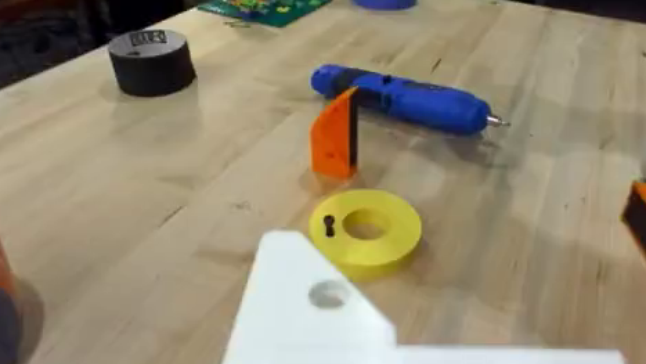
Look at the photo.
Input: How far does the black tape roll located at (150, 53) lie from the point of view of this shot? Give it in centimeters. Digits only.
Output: 57.2
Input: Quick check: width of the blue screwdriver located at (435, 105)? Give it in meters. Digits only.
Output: 0.045
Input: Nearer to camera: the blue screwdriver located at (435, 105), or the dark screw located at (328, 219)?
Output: dark screw
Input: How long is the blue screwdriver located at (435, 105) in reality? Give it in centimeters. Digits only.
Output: 22.6
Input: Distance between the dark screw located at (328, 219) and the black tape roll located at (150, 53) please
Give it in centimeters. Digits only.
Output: 34.0
